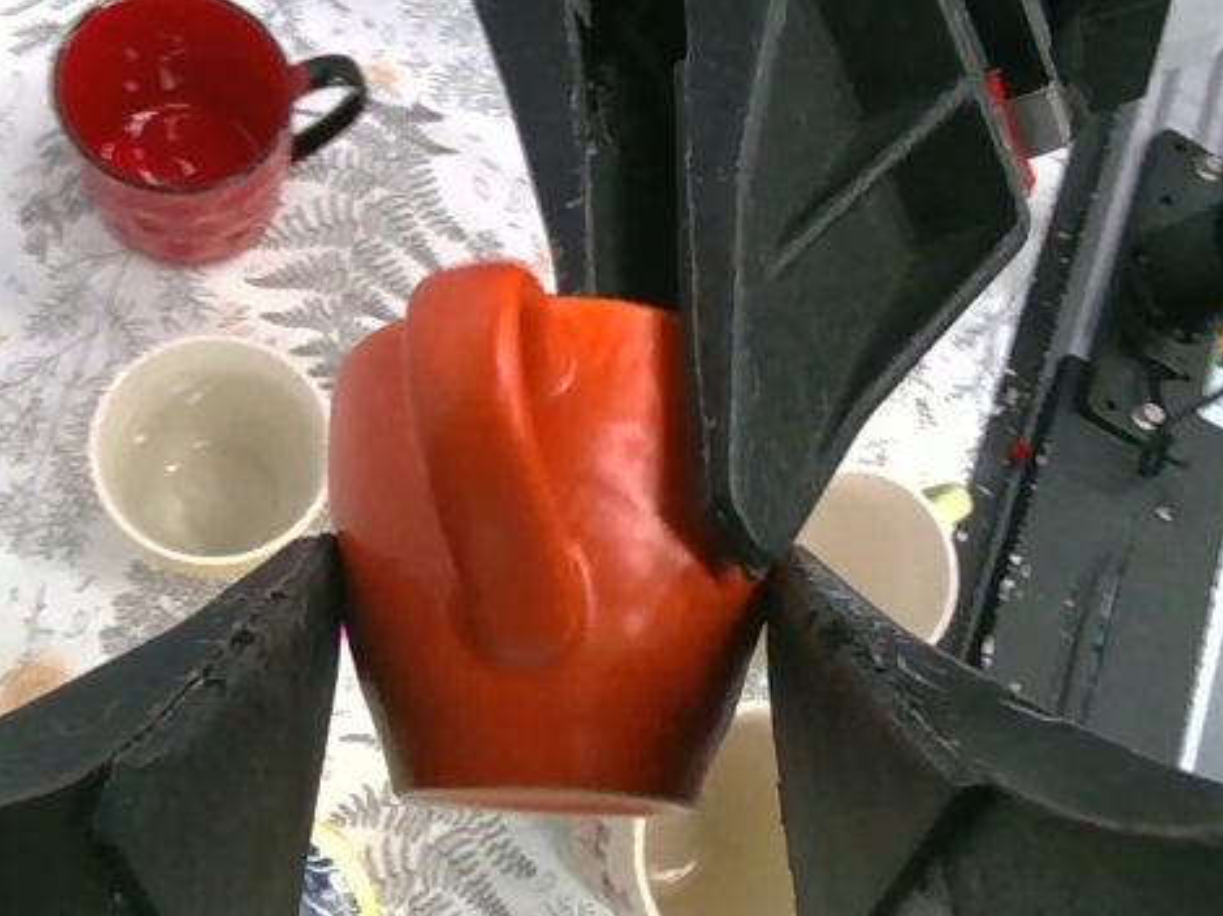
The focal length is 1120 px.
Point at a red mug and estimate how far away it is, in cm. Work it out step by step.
Position in the image: (180, 89)
Edge pixels: (129, 244), (244, 11)
Span in the image = sqrt((244 - 129)**2 + (244 - 11)**2) = 260 px
True span ~ 10.5 cm
Distance from the camera = focal length * true span / span in the image = 1120 * 10.5 / 260 = 45.2 cm
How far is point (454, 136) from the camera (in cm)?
54.5
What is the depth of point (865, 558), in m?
0.474
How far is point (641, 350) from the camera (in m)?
0.128
